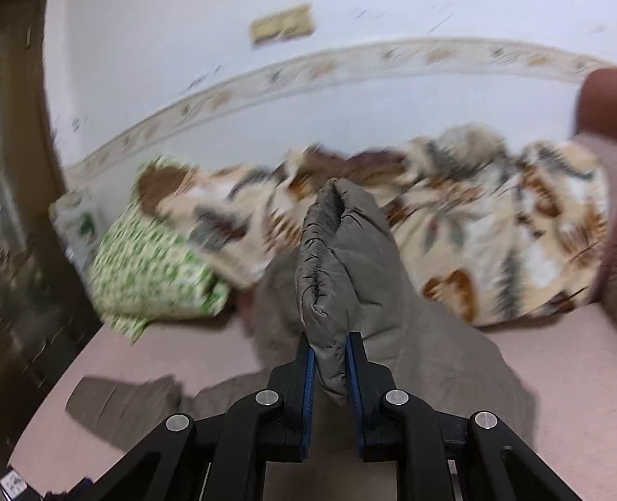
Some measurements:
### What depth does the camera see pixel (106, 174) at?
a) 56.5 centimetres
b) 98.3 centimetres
b

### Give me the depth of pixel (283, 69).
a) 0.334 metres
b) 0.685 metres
b

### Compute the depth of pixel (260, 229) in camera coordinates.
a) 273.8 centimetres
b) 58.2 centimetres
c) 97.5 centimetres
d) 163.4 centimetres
b

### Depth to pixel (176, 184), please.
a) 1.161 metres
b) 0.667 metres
b

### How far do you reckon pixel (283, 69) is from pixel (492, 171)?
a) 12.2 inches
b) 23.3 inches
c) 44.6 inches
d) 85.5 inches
b

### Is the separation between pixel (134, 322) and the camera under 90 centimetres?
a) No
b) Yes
b

